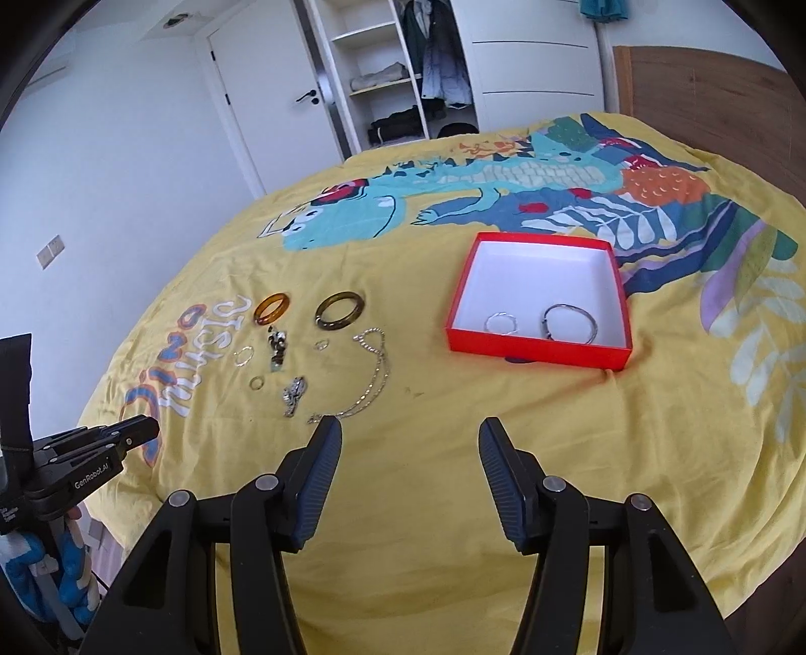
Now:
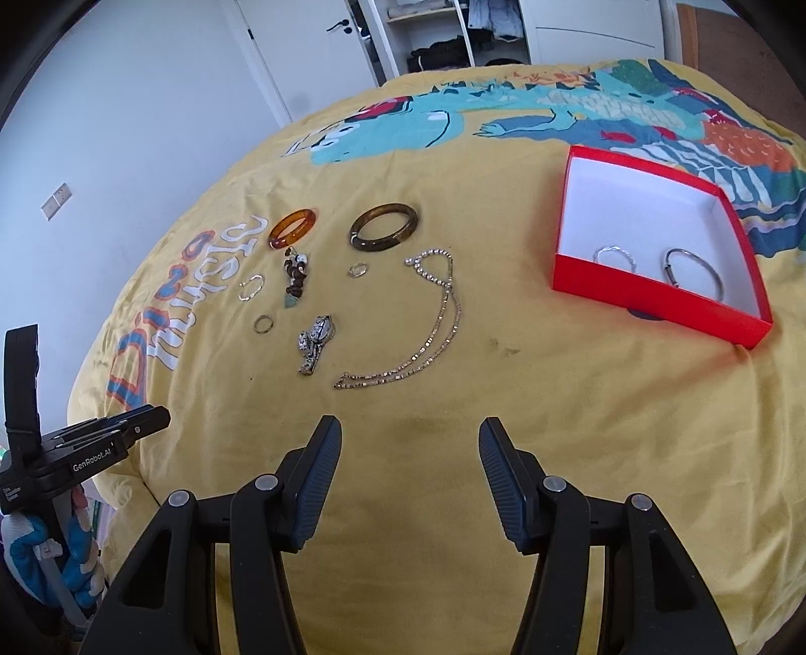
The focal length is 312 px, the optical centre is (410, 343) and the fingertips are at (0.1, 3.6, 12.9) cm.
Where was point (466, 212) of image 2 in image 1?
[397, 297]
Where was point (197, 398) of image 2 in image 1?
[209, 436]
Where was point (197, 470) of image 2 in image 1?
[211, 486]
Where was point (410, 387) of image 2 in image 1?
[355, 421]
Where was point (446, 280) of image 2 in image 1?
[380, 350]
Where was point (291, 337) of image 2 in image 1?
[277, 392]
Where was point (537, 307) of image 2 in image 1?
[438, 364]
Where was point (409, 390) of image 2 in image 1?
[355, 423]
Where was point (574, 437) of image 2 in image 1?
[456, 444]
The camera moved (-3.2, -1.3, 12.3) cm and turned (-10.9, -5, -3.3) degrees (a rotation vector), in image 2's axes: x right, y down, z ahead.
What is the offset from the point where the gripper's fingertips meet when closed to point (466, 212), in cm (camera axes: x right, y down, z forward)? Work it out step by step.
Same point in image 1: (397, 297)
Lens distortion: too large to triangulate
Estimated depth ≈ 29.6 cm
Right of the camera ≈ 5.8 cm
Down from the camera ≈ -13.5 cm
Offset = (right, down, depth) - fingertips = (5.8, -13.5, 29.6) - (0.1, 3.6, 12.9) = (5.7, -17.1, 16.7) cm
Between the fingers? no
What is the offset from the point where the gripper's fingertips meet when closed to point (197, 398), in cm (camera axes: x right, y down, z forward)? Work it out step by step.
Same point in image 1: (209, 436)
Lens distortion: too large to triangulate
Estimated depth ≈ 24.4 cm
Right of the camera ≈ -20.3 cm
Down from the camera ≈ 5.2 cm
Offset = (right, down, depth) - fingertips = (-20.3, 5.2, 24.4) - (0.1, 3.6, 12.9) = (-20.4, 1.6, 11.5) cm
Between the fingers? no
